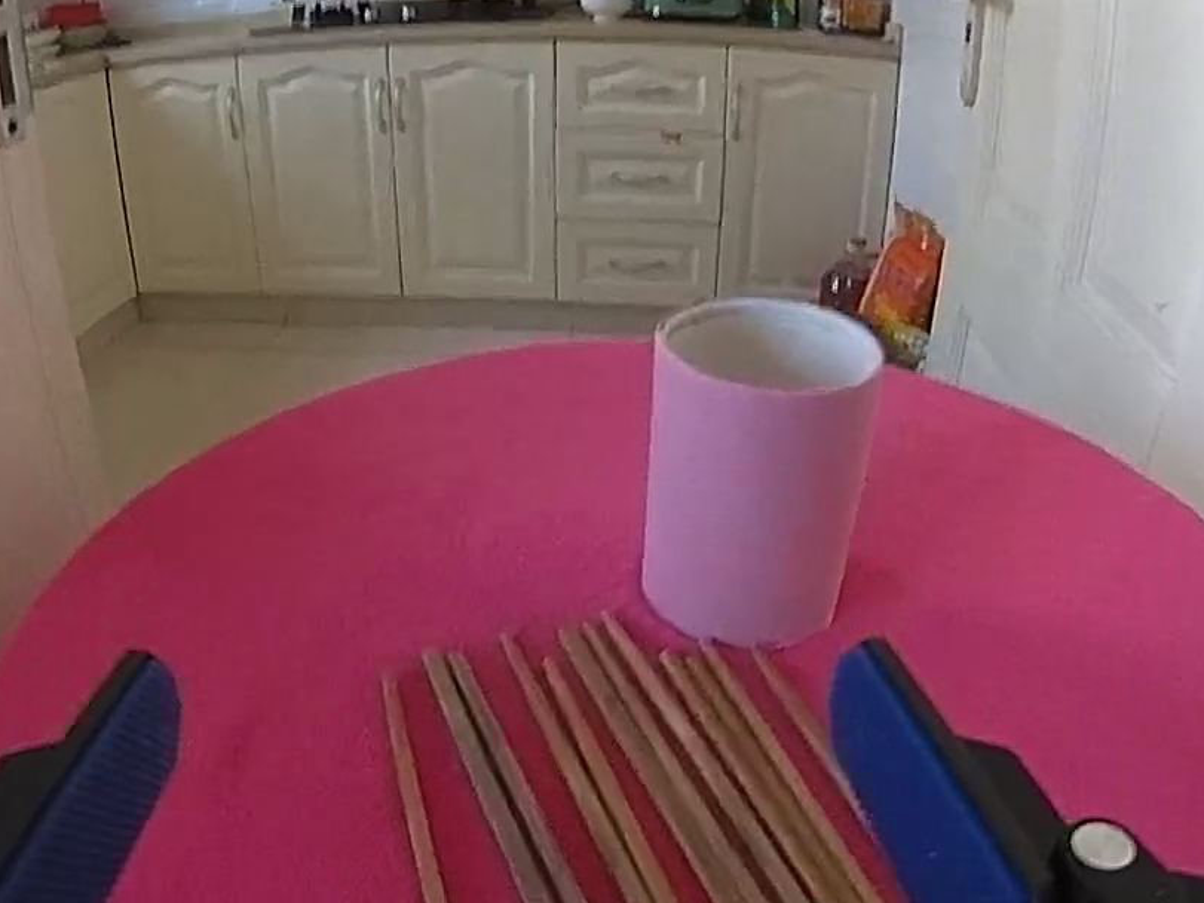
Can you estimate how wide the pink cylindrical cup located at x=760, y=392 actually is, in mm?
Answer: 72
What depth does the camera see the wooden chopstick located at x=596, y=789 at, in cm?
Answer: 26.0
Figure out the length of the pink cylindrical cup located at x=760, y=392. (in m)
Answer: 0.124
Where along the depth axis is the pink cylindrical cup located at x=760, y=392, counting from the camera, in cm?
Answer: 26.5
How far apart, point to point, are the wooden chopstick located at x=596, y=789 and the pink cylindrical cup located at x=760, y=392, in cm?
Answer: 12.9
